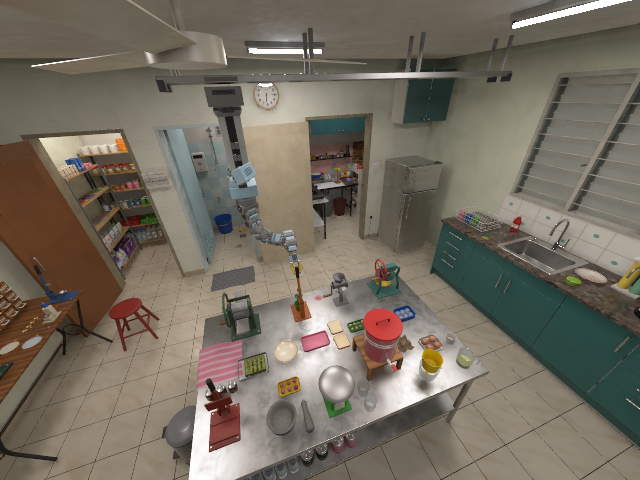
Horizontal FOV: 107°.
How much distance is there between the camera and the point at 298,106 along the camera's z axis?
3015mm

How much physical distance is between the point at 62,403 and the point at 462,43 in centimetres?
498.9

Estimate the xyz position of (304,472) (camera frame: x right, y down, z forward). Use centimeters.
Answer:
(-10.1, 151.3, 154.8)

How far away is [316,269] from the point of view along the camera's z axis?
3.725 metres

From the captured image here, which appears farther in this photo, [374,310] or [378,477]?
[378,477]

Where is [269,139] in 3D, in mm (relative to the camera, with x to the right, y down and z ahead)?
(-632, -1258, 2977)

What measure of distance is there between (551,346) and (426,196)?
2190mm

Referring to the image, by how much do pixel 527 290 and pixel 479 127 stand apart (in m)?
2.039

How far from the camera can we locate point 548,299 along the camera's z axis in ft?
6.923

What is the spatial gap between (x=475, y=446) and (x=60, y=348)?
162.90 inches

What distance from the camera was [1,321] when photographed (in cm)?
195.8

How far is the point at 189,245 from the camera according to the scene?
3453mm

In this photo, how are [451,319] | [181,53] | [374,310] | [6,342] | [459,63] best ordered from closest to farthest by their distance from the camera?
1. [181,53]
2. [374,310]
3. [6,342]
4. [451,319]
5. [459,63]

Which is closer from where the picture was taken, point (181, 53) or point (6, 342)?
point (181, 53)

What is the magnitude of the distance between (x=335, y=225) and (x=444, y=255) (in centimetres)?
226.7

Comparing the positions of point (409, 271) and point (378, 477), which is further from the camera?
point (409, 271)

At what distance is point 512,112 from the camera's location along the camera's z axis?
261.8 centimetres

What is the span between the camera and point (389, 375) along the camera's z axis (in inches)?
60.33

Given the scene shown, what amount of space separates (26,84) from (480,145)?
485.6 cm

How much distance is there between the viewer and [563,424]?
1.922 meters

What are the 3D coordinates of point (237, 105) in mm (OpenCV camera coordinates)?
(-544, -887, 1568)

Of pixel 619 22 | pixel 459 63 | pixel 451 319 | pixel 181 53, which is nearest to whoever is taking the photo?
pixel 181 53

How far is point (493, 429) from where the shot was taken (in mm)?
1910
